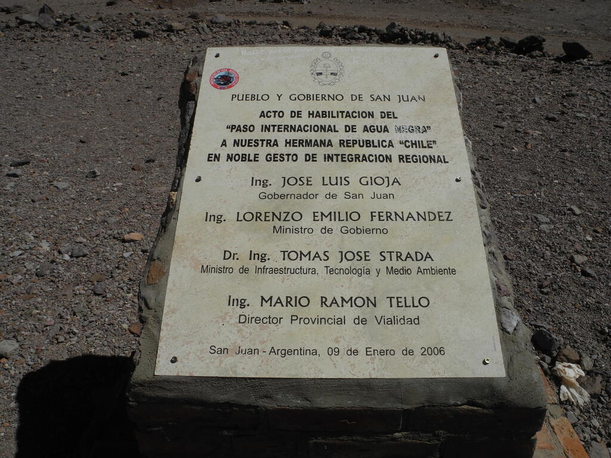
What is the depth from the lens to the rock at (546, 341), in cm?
195.4
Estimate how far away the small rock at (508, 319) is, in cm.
104.7
